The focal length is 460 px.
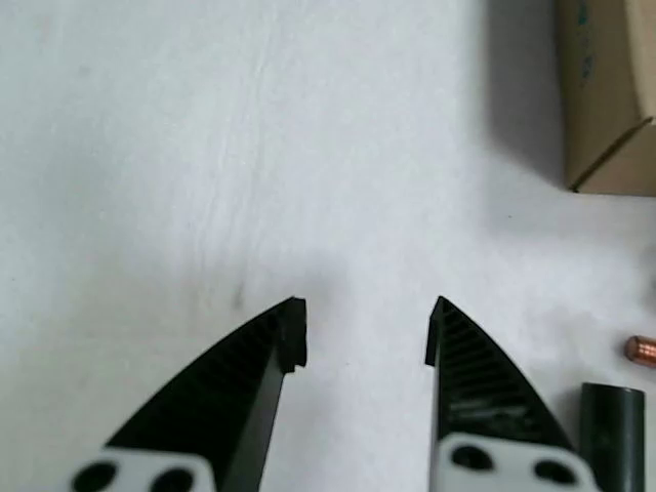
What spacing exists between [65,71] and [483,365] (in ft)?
0.738

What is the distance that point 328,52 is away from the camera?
8.23 inches

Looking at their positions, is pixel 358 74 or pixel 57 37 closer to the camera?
pixel 358 74

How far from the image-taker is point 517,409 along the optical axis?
8.9 centimetres

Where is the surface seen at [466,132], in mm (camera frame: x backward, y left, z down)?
(-190, -57, -47)

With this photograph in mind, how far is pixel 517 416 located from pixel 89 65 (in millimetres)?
230

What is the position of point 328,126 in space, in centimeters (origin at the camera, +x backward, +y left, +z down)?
(-19.7, -0.1, -5.1)

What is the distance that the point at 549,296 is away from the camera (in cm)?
16.7

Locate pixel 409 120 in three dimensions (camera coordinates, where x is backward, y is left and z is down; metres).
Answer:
(-0.195, -0.034, -0.053)

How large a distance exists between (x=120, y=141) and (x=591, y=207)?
19.6 cm

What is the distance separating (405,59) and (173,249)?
0.128 metres

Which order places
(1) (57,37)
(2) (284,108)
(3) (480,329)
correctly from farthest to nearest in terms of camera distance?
(1) (57,37) > (2) (284,108) > (3) (480,329)

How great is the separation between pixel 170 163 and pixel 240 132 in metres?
0.032

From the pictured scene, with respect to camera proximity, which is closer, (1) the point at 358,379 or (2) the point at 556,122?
(1) the point at 358,379

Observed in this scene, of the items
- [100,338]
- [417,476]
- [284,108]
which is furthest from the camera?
[284,108]

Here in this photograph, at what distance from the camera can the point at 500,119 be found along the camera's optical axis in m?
0.191

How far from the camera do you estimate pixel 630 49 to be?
0.136m

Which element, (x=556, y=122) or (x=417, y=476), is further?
(x=556, y=122)

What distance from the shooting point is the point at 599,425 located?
14.5 cm

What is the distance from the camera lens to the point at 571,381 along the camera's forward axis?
0.518 ft

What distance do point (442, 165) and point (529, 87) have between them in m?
0.051

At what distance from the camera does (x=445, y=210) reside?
0.181 metres

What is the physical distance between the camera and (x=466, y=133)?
0.190 metres
